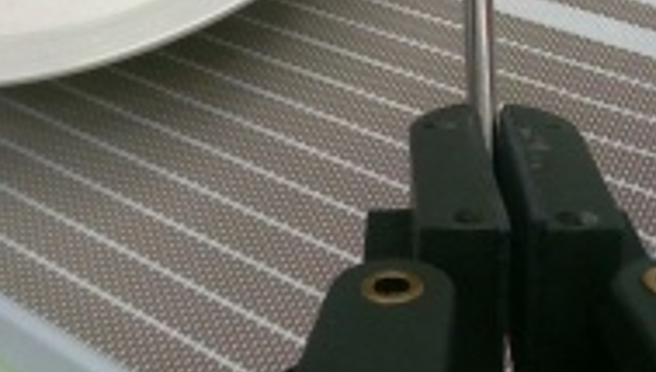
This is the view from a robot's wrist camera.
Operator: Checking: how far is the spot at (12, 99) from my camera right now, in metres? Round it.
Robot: approximately 0.25 metres
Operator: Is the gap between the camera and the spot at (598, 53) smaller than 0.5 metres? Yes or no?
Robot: yes
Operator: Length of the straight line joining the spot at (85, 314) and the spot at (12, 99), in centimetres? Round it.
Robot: approximately 9 centimetres
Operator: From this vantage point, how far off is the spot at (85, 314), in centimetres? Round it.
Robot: approximately 20 centimetres
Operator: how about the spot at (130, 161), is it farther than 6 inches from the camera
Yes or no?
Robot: yes
